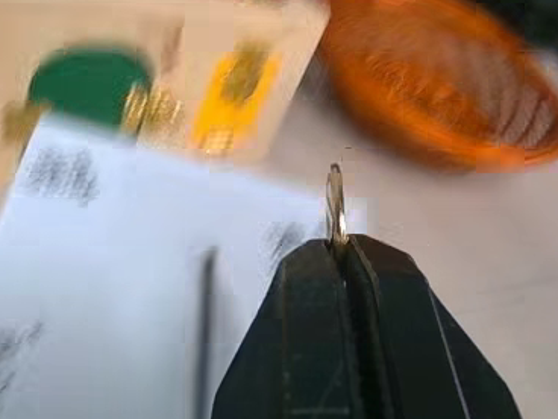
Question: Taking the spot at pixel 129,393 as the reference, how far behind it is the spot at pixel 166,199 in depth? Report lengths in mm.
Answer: 44 mm

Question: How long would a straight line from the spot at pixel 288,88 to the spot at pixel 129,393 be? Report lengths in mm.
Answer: 308 mm

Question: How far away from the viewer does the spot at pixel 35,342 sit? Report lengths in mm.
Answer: 143 mm

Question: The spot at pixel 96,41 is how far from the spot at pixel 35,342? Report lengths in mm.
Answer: 218 mm

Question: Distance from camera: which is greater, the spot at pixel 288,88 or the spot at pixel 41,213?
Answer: the spot at pixel 288,88

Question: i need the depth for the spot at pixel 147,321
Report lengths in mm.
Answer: 156 mm

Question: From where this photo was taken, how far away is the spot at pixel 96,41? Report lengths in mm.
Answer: 321 mm

